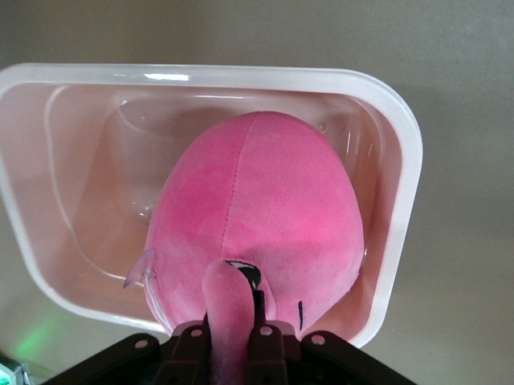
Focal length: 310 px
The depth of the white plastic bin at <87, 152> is 34.6 centimetres.
